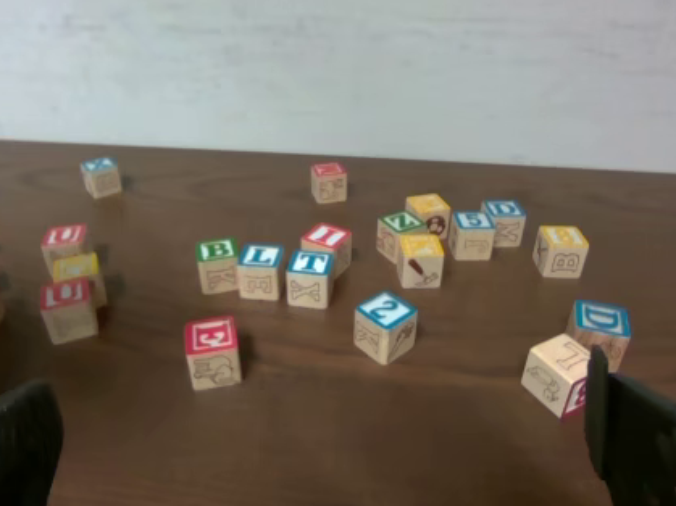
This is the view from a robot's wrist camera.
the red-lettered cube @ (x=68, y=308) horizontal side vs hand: left
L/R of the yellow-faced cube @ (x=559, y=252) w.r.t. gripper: right
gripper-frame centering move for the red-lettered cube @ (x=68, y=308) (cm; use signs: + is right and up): (-16.6, -11.2)
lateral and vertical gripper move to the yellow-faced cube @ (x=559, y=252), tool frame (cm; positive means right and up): (18.3, -10.5)
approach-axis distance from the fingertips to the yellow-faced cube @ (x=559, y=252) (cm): 29.2
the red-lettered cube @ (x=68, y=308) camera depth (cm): 34.1
